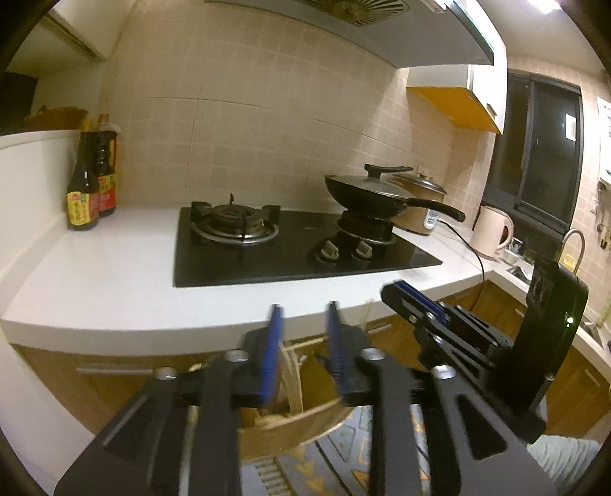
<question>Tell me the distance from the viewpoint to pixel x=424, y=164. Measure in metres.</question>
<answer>~1.14 metres</answer>
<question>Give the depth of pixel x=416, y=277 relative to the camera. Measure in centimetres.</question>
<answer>~53 centimetres</answer>
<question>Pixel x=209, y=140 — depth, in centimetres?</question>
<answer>~66 centimetres</answer>
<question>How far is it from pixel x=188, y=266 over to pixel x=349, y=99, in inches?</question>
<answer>~34 inches</answer>
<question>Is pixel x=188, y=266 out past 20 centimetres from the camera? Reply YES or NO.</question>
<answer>YES</answer>
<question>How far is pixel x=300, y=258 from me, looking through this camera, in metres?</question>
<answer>~0.49 metres</answer>
